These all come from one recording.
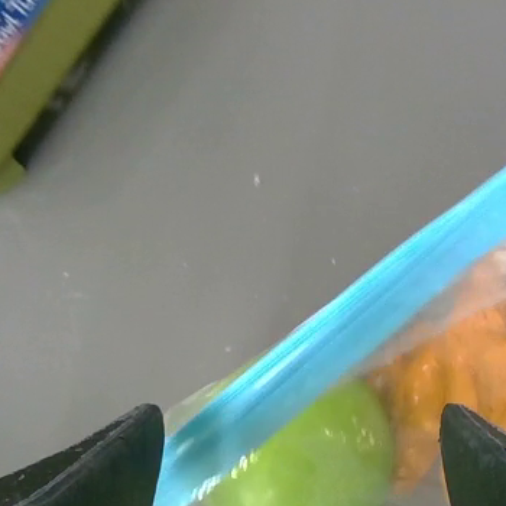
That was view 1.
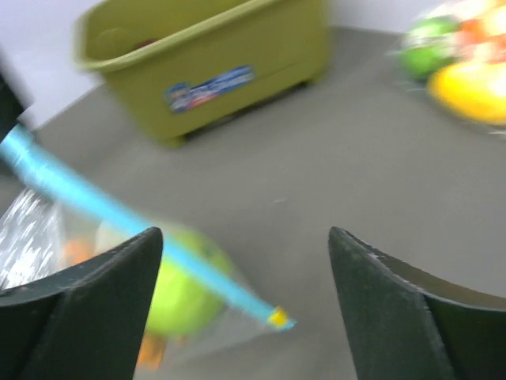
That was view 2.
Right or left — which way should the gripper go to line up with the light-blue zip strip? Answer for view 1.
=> Right
